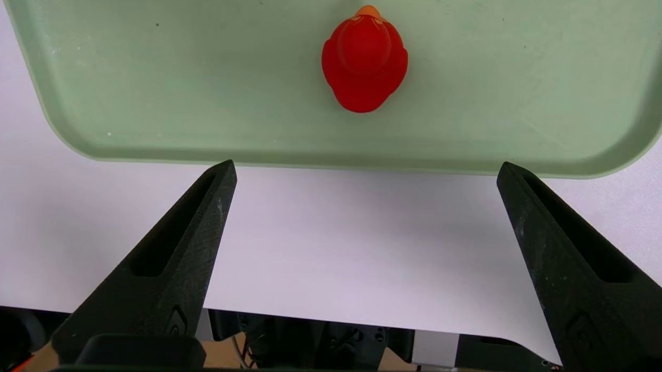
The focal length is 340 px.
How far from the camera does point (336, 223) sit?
249 mm

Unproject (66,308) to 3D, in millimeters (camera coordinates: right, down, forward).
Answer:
(-255, 119, 332)

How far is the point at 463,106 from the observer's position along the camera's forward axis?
203mm

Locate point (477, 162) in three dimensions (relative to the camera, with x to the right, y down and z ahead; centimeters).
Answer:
(9.2, -1.5, 21.4)

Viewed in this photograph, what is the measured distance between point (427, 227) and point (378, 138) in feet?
0.237

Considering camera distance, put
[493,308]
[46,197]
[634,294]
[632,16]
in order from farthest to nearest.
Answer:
[46,197], [493,308], [632,16], [634,294]

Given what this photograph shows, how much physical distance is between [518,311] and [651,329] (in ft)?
0.723

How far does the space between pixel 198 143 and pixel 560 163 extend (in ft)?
0.771

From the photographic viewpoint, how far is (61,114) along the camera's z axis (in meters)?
0.247

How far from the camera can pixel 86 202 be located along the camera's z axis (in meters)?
0.278

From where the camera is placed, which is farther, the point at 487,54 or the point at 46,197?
the point at 46,197

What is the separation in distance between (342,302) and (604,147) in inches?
8.18

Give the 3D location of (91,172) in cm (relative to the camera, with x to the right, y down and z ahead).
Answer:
(-18.5, -1.0, 26.6)

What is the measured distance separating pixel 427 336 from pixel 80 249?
1.035 ft

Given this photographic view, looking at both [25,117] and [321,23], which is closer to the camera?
[321,23]

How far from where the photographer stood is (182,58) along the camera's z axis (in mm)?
218

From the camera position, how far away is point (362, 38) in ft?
0.525

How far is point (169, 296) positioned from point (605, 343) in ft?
0.290

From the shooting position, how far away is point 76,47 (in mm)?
227

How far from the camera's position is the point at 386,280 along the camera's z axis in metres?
0.262

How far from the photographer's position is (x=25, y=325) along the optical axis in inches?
14.25

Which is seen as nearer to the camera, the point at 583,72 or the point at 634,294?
the point at 634,294

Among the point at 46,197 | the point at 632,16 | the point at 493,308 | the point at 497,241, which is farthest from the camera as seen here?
the point at 46,197
